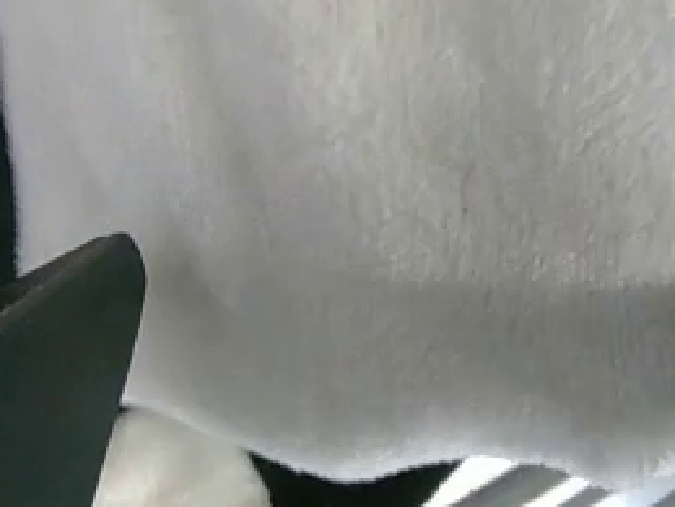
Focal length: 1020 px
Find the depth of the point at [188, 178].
approx. 15.5 centimeters

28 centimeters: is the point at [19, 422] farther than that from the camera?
no

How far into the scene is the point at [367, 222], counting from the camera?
approx. 14.2 centimeters

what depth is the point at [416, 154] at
approx. 13.5 centimeters

